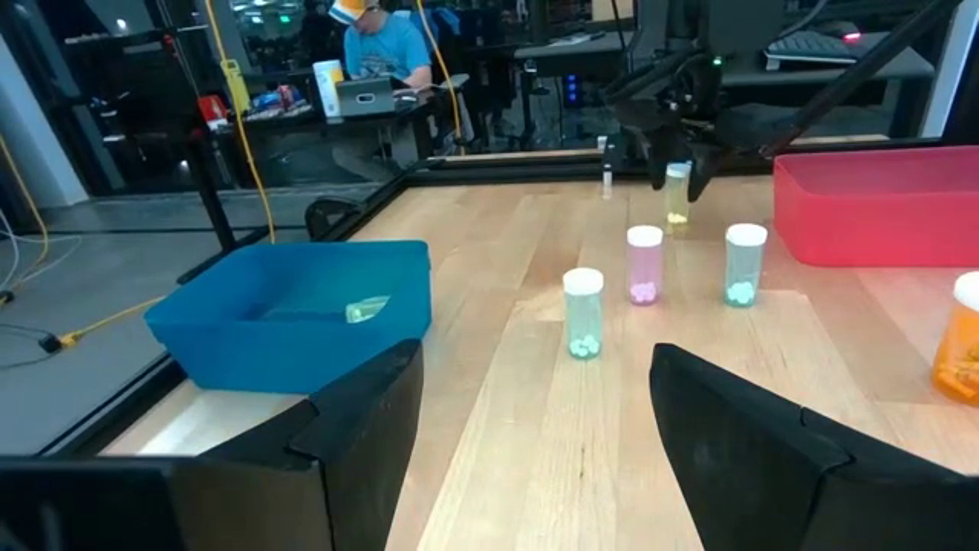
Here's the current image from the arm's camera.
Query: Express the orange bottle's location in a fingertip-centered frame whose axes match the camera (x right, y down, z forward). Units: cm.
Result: (25.8, 3.6, 17.7)
